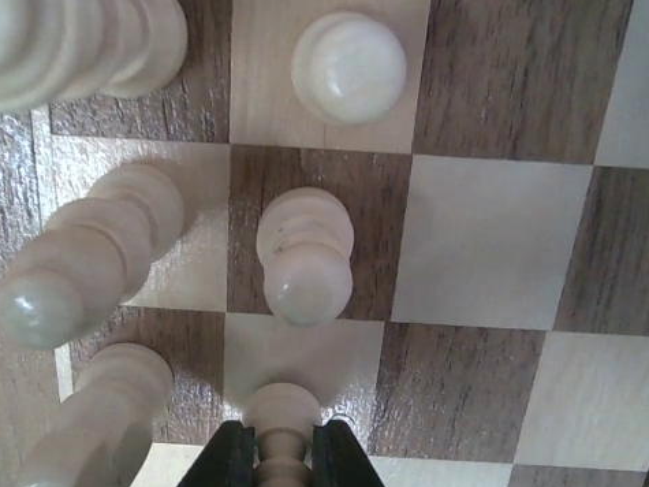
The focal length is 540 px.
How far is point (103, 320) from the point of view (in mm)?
59

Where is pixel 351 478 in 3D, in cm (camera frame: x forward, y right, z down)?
(6.9, 0.4, 3.1)

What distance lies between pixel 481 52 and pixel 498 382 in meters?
0.060

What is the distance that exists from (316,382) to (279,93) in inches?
2.12

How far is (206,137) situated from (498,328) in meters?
0.062

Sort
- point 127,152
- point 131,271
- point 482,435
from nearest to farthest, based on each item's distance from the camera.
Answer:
point 131,271 → point 127,152 → point 482,435

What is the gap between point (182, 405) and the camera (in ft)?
0.340

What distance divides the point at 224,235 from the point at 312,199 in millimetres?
18

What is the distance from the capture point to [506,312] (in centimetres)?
10.0

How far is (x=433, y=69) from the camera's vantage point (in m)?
0.086

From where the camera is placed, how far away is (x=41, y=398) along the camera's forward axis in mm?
102

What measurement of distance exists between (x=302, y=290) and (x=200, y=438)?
56 mm

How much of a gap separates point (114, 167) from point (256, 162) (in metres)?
0.024

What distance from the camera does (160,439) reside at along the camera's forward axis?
106mm

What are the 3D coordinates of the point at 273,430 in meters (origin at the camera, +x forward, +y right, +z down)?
(0.091, -0.009, 0.032)

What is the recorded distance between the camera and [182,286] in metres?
0.095

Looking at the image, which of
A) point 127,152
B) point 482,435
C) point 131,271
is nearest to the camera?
point 131,271

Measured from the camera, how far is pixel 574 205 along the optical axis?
0.308 feet

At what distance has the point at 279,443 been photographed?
88 millimetres

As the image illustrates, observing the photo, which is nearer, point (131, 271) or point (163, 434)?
point (131, 271)

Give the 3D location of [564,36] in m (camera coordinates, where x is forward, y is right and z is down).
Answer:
(0.085, 0.036, -0.032)

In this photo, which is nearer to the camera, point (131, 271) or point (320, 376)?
point (131, 271)

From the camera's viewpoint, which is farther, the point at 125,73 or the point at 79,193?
the point at 79,193
